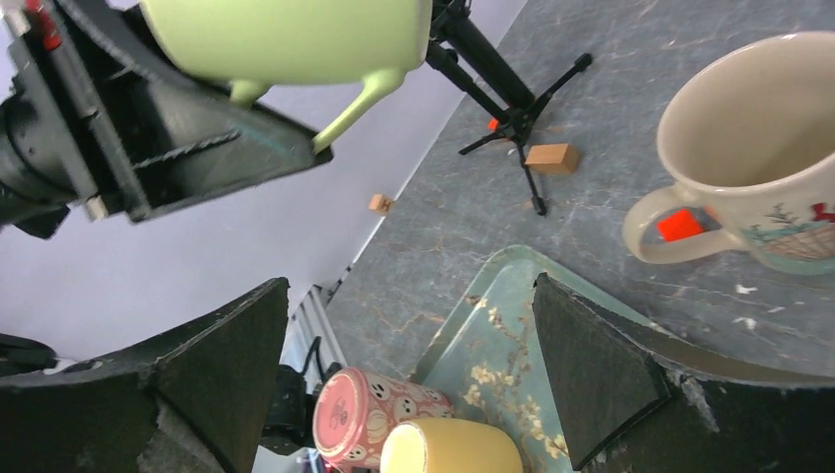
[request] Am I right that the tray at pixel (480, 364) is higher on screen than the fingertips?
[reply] no
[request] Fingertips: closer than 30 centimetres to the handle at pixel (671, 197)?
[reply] yes
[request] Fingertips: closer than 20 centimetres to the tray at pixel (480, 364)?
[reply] no
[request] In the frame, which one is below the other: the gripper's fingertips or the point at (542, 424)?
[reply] the point at (542, 424)
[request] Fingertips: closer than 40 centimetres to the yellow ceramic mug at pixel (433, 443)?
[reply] yes
